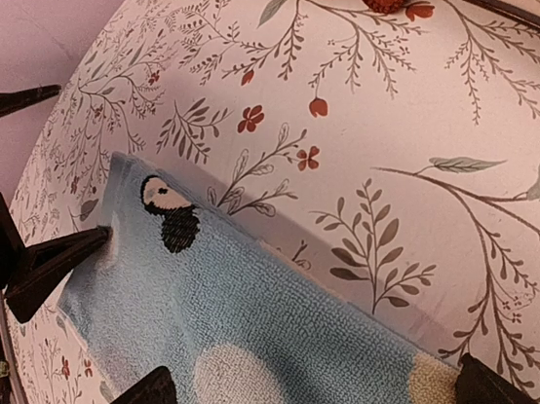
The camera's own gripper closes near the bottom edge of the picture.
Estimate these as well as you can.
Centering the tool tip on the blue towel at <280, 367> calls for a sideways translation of 14 mm left.
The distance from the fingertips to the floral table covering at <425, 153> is 93 mm.
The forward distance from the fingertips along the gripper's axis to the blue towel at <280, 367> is 17 mm.
